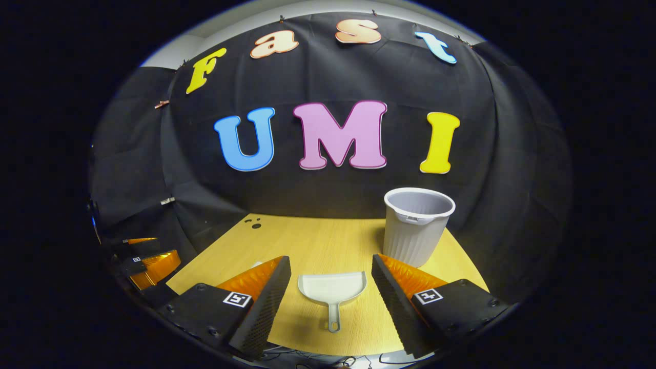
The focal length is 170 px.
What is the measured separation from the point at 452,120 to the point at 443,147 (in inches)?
5.15

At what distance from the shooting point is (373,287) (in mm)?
375

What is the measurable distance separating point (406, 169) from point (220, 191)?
879mm

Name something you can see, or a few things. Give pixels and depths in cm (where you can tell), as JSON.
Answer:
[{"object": "grey ribbed garbage bin", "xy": [416, 225]}, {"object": "pale grey dustpan", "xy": [333, 287], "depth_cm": 38.5}, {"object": "desktop", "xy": [318, 241], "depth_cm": 62.6}]

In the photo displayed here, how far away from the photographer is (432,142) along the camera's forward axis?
0.498 metres

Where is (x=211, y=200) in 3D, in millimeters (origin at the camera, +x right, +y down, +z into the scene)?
(-639, 75, 732)

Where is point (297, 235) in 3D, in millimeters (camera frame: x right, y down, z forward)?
(-132, 225, 660)

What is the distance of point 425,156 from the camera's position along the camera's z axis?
531 mm

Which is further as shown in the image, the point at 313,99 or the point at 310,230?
the point at 310,230

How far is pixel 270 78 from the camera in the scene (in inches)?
17.73

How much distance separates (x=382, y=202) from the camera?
657mm

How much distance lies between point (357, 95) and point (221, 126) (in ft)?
1.858

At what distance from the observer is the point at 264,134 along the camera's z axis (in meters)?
0.565

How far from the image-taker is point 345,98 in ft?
1.545

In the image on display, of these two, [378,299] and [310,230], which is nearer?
[378,299]

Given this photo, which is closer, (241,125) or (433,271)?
(433,271)

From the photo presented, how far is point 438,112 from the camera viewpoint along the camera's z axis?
0.435 meters

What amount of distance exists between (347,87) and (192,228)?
3.451 feet
